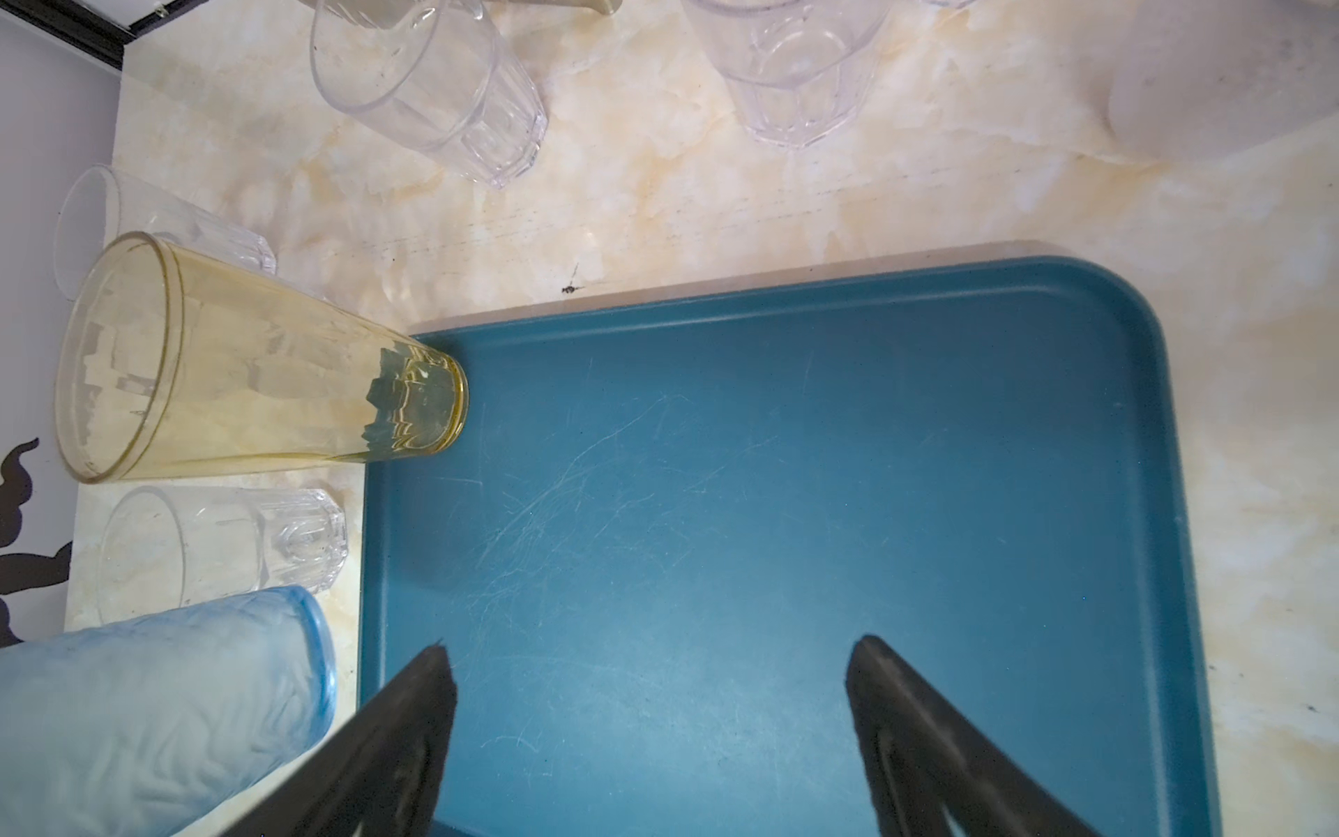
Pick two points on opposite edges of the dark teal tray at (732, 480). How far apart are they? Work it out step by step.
Real span ≈ 39.2 cm
Edge pixels: (364, 569), (1187, 544)
Apparent span = sqrt((1187 - 364)^2 + (569 - 544)^2) = 823 px
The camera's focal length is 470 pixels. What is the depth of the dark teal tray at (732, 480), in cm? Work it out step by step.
Distance from the camera = focal length * real span / apparent span = 470 * 39.2 / 823 = 22.4 cm
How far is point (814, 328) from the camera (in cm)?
21.6
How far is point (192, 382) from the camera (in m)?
0.159
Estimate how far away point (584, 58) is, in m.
0.279
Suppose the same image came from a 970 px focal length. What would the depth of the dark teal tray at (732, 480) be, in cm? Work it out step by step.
Distance from the camera = focal length * real span / apparent span = 970 * 39.2 / 823 = 46.2 cm
